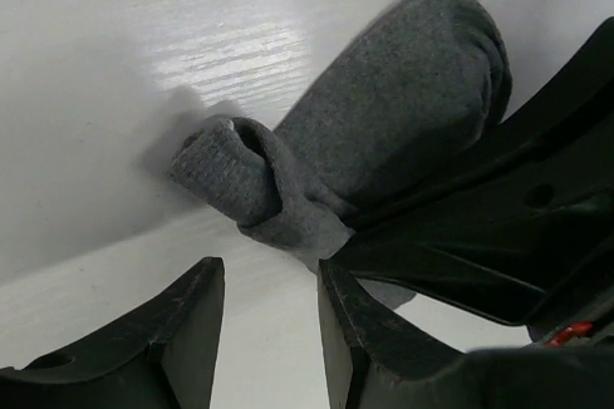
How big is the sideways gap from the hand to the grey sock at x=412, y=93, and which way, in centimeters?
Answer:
right: 5.3 cm
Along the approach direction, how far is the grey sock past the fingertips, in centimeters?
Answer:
7.0 cm
